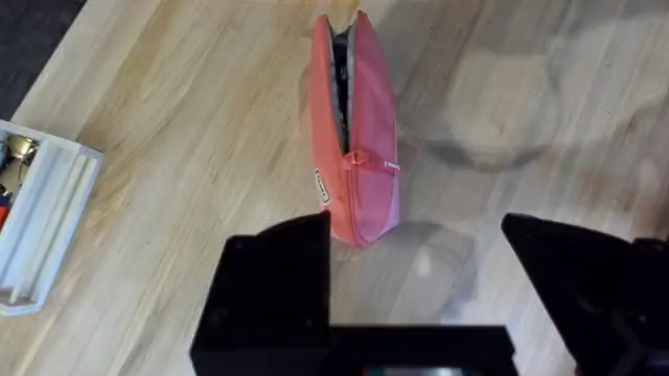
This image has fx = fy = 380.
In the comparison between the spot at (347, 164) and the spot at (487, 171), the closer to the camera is the spot at (347, 164).
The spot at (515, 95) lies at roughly 43.2 centimeters from the camera.
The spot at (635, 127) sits 42.0 centimeters from the camera.
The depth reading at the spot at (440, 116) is 43.2 centimeters.
